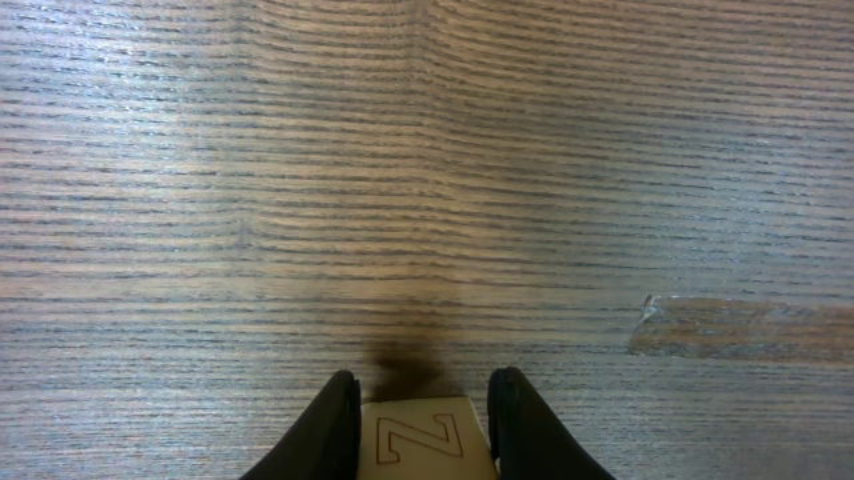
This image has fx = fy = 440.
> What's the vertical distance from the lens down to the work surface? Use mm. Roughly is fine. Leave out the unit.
103
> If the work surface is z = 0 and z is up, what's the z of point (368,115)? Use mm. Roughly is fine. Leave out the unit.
0
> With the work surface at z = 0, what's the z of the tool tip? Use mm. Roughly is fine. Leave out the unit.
17
